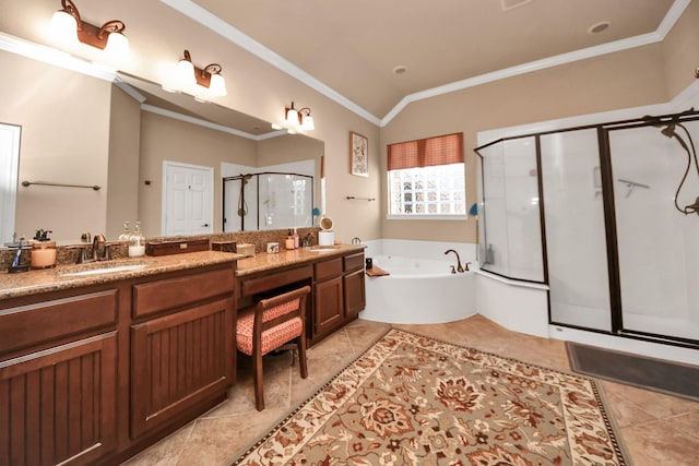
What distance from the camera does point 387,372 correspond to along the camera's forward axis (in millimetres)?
1958

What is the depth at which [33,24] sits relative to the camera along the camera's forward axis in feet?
4.55

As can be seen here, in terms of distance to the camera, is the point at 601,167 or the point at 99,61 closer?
the point at 99,61

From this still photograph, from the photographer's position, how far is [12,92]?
1.27 m

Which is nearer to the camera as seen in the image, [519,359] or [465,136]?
[519,359]

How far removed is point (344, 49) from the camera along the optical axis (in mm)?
2854

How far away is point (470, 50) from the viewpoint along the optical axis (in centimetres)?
294

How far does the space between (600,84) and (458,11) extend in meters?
1.83

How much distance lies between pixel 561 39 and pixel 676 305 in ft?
9.23

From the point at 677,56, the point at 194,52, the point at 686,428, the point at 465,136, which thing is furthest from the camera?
the point at 465,136

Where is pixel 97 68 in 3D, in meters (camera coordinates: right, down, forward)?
(-1.47, -0.96, 1.56)

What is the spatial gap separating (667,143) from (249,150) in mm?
3903

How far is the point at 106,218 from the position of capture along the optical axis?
5.15ft

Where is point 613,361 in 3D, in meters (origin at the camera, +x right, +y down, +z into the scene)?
(2.06, 1.01, 2.10)

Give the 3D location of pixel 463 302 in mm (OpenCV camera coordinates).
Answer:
(1283, 785, 3010)

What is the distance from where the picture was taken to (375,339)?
8.15 ft

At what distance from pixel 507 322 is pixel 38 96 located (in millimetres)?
3805

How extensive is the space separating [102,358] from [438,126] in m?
4.08

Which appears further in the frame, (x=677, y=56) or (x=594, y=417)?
(x=677, y=56)

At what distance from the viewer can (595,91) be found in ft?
9.50

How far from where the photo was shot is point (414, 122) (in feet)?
13.1

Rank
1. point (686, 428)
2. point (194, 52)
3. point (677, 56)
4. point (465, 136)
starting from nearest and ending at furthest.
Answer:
point (686, 428), point (194, 52), point (677, 56), point (465, 136)

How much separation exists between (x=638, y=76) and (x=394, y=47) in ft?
8.13
